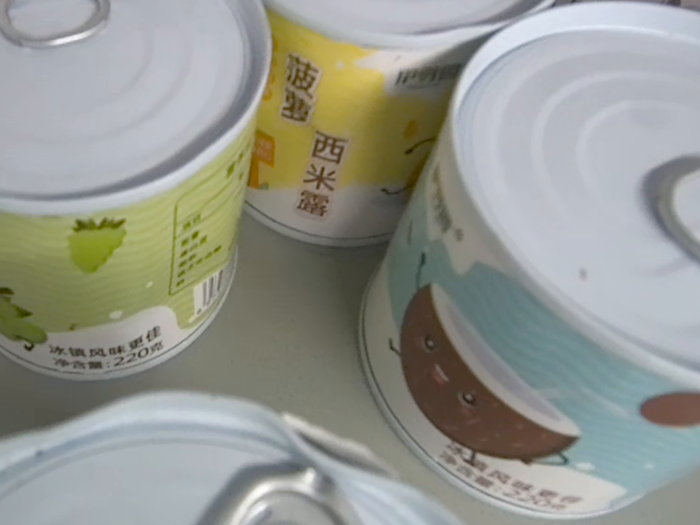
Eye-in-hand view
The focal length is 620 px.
1. How far off is the point at column 558, row 460 from whoever took this picture, in mm? Digits only.
122
2. What's the difference between how far the point at column 240, row 344 is and how far the point at column 453, row 186 is from the camera, in mm? Digits only.
41
3. Check which of the point at column 632, row 514 and the point at column 641, row 153 is farther from the camera.
point at column 632, row 514
4. Estimate the camera's range to the point at column 669, row 419. I need it in mm. Digits only.
105
5. Quick one: depth of the point at column 568, row 24, in mm? Digits only.
134
